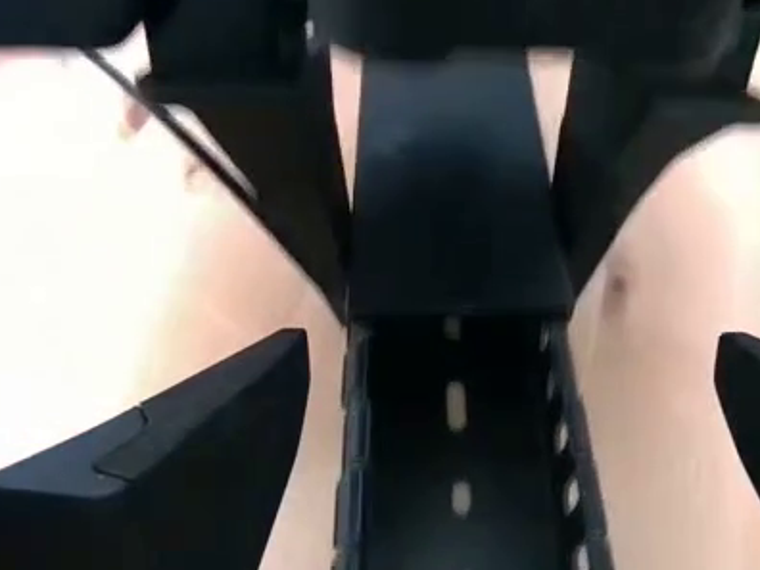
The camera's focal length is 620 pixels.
Q1. How much left-right adjustment before the fingers are lined up with the black slotted channel located at (459,425)?
A1. 0.011 m left

Q2. How far ahead of your fingertips is the black slotted channel located at (459,425), counting only the way the gripper faces?
Options: 0.043 m | 0.023 m
A2. 0.023 m

